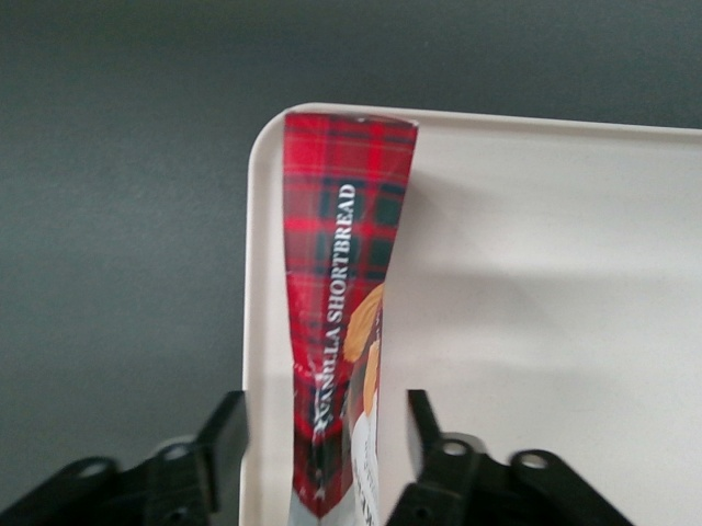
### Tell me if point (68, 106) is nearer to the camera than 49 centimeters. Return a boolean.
true

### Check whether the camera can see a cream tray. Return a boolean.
true

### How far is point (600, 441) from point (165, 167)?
28.9 centimeters

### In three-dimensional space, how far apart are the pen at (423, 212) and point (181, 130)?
not visible

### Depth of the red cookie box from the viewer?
12.3 centimeters

